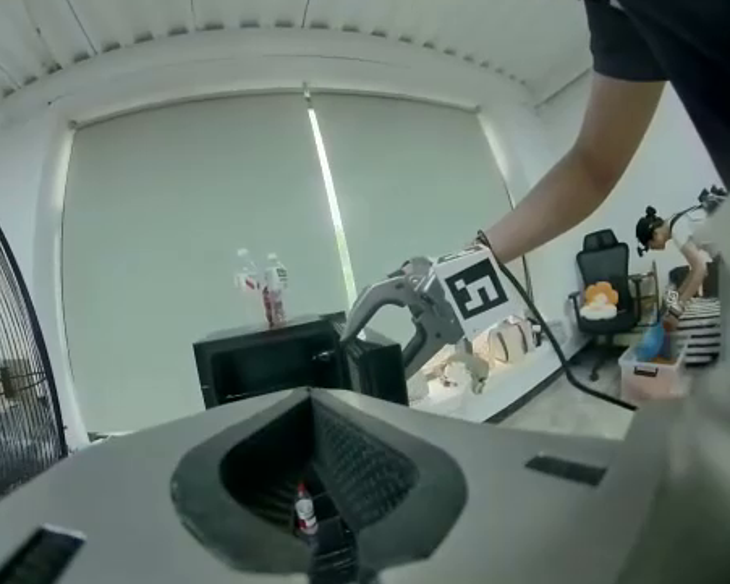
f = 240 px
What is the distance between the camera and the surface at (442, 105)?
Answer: Roughly 1.936 metres.
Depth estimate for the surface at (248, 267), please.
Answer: It's roughly 0.629 metres from the lens.
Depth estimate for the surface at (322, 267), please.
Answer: About 1.398 metres.
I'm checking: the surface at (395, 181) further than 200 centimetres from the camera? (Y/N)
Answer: N
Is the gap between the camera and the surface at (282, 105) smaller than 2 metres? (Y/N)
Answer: Y
